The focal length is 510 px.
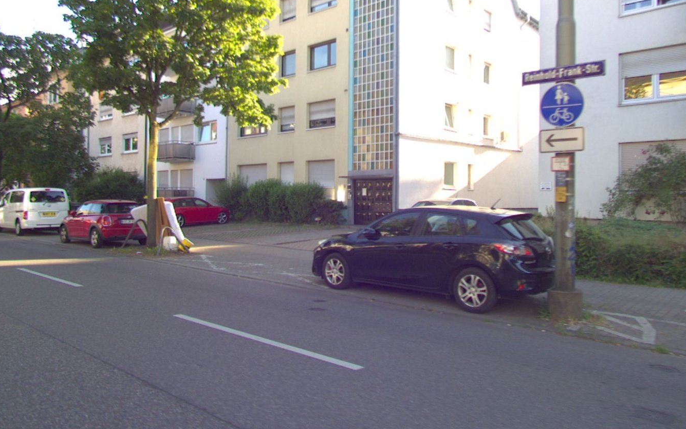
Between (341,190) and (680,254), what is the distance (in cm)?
1526

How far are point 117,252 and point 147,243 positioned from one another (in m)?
0.85

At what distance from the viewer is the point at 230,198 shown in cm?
2690

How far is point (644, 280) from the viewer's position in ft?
31.2

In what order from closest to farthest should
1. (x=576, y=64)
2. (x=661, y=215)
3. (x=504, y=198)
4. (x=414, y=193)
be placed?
1. (x=661, y=215)
2. (x=576, y=64)
3. (x=414, y=193)
4. (x=504, y=198)

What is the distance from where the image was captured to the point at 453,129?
2479 cm

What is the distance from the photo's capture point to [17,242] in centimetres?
1745

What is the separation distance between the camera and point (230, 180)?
2857 centimetres

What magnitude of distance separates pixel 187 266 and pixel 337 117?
1315 cm

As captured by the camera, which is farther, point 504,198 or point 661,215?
point 504,198

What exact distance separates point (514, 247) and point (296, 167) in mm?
19000

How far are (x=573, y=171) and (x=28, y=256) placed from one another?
16.5m

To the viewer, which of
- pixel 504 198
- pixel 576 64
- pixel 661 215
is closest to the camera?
pixel 661 215

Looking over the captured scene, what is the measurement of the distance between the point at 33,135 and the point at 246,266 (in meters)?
14.1

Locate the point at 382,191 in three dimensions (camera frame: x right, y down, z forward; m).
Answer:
(1.69, -0.97, 21.82)

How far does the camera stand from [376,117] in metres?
22.0

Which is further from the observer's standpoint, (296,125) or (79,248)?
(296,125)

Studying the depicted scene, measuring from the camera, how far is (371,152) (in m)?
22.2

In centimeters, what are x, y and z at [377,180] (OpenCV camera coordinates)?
(147, -144, 2212)

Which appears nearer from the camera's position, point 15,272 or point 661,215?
point 15,272

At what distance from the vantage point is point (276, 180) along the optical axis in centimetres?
2599

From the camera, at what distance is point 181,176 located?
32534 mm

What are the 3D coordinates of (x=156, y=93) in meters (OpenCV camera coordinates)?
(-5.34, -3.38, 14.50)
